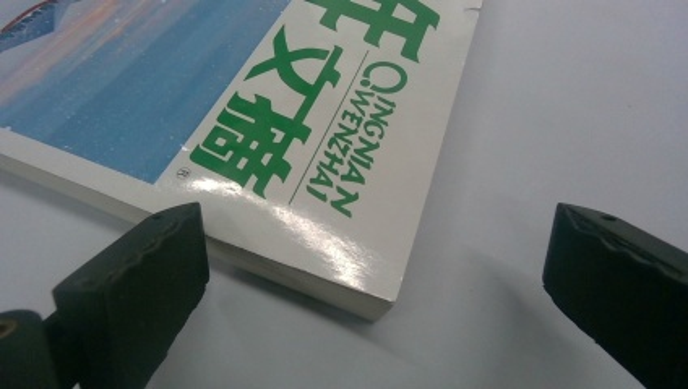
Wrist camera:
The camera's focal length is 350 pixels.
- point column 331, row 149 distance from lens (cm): 9.7
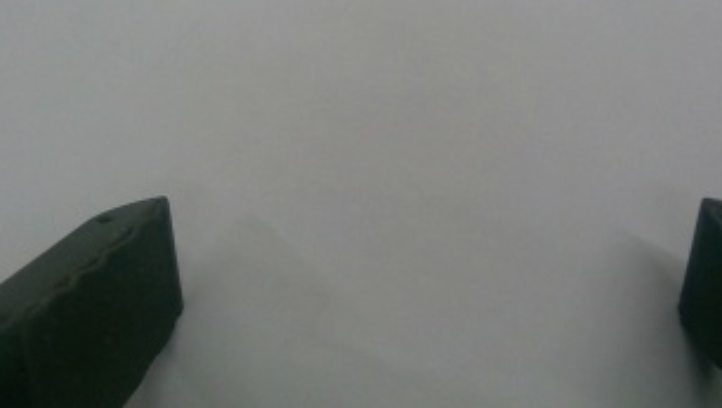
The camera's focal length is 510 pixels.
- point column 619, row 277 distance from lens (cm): 9.7
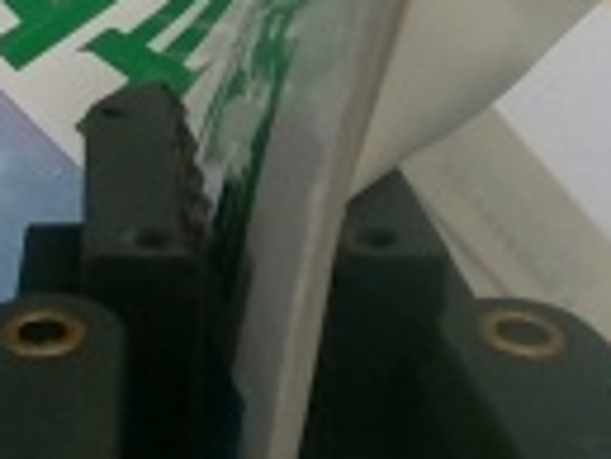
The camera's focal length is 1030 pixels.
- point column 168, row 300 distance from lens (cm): 7.9
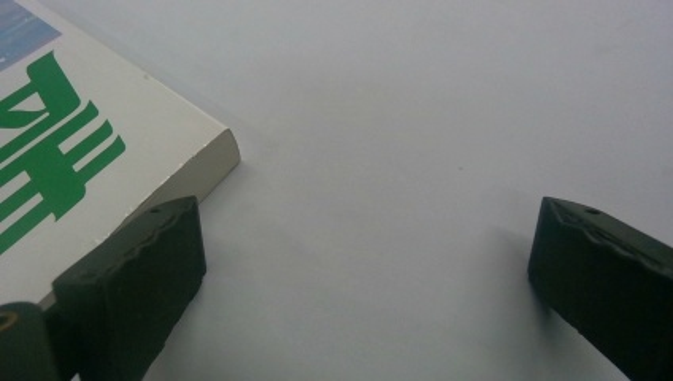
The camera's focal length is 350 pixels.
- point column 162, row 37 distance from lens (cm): 13.8
